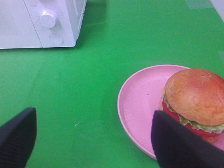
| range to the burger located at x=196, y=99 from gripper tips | 22.2 cm |
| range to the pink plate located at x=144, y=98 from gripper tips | 31.1 cm |
